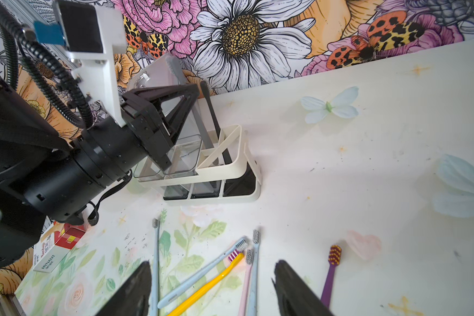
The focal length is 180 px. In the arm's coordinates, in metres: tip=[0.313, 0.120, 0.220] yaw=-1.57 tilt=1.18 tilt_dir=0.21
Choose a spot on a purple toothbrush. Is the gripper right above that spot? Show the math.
Purple toothbrush: at (329, 278)
Where the gripper would land: (287, 300)
Error right in the picture ~ 0.057 m
Error up in the picture ~ 0.020 m
Picture right, in the arm's axes = (cos(yaw), sin(yaw)) = (cos(-1.57), sin(-1.57)) = (0.001, -1.000)
Picture up, in the arm's axes = (-sin(yaw), cos(yaw)) = (1.000, 0.001)
Move = error right * picture right + error up * picture up = 0.057 * (0.001, -1.000) + 0.020 * (1.000, 0.001) = (0.020, -0.057) m
New position = tip + move = (0.313, 0.120) + (0.020, -0.057) = (0.333, 0.063) m
Distance to move = sqrt(0.020**2 + (-0.057)**2) = 0.060 m
Lined up (within 0.02 m)? 0.060 >= 0.02, so no
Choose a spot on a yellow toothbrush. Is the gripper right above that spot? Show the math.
Yellow toothbrush: at (204, 287)
Where the gripper would land: (287, 300)
Error right in the picture ~ -0.123 m
Error up in the picture ~ 0.017 m
Picture right, in the arm's axes = (cos(yaw), sin(yaw)) = (cos(-1.57), sin(-1.57)) = (0.001, -1.000)
Picture up, in the arm's axes = (-sin(yaw), cos(yaw)) = (1.000, 0.001)
Move = error right * picture right + error up * picture up = -0.123 * (0.001, -1.000) + 0.017 * (1.000, 0.001) = (0.017, 0.123) m
New position = tip + move = (0.313, 0.120) + (0.017, 0.123) = (0.330, 0.243) m
Distance to move = sqrt(0.017**2 + 0.123**2) = 0.124 m
Lined up (within 0.02 m)? 0.124 >= 0.02, so no
